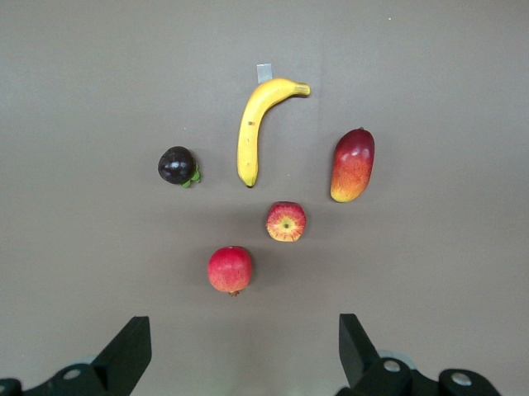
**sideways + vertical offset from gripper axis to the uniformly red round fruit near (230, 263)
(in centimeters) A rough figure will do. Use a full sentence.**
The sideways and vertical offset from the gripper's axis to the uniformly red round fruit near (230, 263) is 5 cm left and 7 cm down.

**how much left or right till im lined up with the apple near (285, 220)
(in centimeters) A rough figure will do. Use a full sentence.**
With respect to the gripper tips, the lateral displacement of the apple near (285, 220) is 4 cm right.

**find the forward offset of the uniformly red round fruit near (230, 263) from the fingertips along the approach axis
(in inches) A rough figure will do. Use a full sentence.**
Projected onto the approach axis, the distance from the fingertips to the uniformly red round fruit near (230, 263) comes to 14 in.

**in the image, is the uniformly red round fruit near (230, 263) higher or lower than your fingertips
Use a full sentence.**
In the image, the uniformly red round fruit near (230, 263) appears higher than the fingertips.

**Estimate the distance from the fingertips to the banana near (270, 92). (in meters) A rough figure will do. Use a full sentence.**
From the fingertips, the distance to the banana near (270, 92) comes to 0.41 m.

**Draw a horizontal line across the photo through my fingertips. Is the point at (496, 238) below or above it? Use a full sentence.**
The point at (496, 238) appears above the fingertips in the photo.

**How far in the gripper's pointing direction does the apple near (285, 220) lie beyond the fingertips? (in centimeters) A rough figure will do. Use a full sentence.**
In the gripper's forward direction, the gap from the tips to the apple near (285, 220) measures 35 cm.

